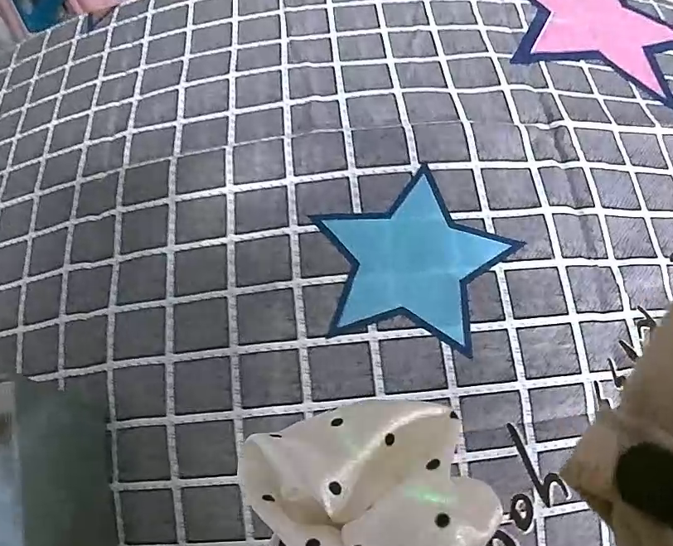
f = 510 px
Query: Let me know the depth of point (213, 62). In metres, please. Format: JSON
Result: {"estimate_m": 0.404}
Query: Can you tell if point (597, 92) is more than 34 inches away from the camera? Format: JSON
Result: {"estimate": false}
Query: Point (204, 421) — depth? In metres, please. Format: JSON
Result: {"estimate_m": 0.288}
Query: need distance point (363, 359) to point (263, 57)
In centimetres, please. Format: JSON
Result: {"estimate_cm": 26.8}
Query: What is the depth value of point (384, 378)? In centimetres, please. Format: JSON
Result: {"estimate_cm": 29.2}
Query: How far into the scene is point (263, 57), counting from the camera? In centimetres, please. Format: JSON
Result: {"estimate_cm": 40.1}
